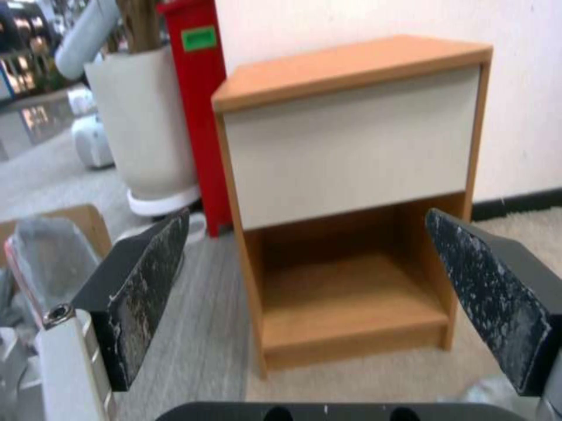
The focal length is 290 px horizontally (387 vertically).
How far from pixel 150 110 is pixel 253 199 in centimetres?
69.2

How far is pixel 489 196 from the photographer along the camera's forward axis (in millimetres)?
869

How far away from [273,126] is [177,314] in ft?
1.77

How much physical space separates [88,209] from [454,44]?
2.940ft

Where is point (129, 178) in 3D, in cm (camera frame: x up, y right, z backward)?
(9.2, -55.8, -104.6)

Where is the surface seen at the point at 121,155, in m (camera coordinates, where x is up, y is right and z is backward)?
(0.148, -0.566, -1.009)

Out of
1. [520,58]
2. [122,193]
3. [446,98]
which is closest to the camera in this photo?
[446,98]

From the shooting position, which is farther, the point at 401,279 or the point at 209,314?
the point at 209,314

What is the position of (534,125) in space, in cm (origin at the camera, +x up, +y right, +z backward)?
(18.1, 70.5, -79.4)

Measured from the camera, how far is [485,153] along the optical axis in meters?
0.82

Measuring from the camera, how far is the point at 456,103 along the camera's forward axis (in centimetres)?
39.5

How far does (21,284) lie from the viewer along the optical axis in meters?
0.61

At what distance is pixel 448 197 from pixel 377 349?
264 mm

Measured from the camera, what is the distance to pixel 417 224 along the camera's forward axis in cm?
66.1

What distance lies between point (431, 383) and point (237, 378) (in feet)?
1.25

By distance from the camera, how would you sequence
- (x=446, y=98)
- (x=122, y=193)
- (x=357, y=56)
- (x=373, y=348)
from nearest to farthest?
(x=446, y=98), (x=357, y=56), (x=373, y=348), (x=122, y=193)

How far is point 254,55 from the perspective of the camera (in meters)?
0.70

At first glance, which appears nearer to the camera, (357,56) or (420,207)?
(357,56)

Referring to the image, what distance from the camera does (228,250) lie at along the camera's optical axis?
0.95 m

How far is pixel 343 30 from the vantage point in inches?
27.15

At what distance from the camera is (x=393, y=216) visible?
0.81 metres

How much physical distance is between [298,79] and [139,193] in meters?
0.88

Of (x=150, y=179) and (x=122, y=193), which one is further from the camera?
(x=122, y=193)
